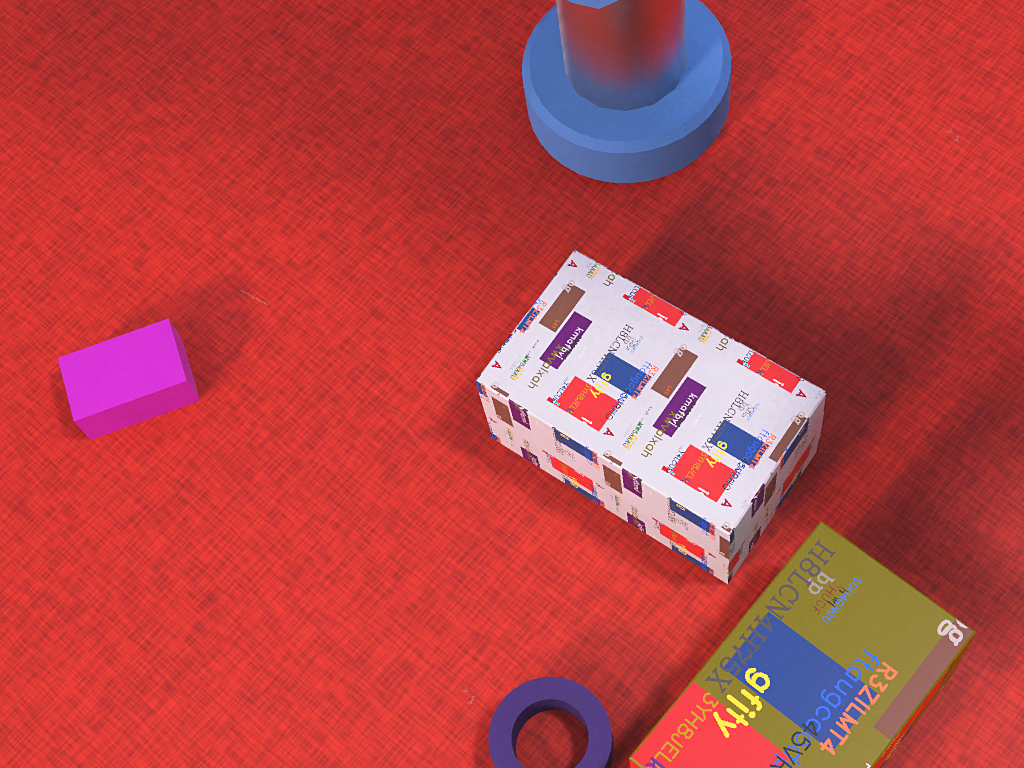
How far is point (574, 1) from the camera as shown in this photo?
0.694 m

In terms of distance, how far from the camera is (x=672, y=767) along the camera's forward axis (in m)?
0.630

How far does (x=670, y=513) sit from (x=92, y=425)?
0.904 ft

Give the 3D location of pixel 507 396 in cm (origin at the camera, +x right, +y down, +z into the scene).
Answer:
(-0.2, 0.5, 69.7)

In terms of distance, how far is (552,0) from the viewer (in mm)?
859

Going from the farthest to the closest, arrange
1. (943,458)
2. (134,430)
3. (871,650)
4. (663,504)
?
(134,430) > (943,458) > (663,504) > (871,650)

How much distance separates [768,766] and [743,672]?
1.46 inches

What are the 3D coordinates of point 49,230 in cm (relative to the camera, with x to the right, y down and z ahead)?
(-23.2, -7.7, 83.3)

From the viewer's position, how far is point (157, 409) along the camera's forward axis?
778mm

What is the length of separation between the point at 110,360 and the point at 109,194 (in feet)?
0.355

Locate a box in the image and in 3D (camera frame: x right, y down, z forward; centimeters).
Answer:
(652, 413), at (5.8, 1.2, 68.7)

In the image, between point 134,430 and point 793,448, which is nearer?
point 793,448

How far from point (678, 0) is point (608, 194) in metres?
0.110

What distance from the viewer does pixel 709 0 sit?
33.40 inches

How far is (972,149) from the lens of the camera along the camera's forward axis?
2.615 ft

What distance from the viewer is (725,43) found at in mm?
797

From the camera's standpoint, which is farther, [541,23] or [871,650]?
[541,23]

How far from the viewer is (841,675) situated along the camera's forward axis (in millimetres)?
638
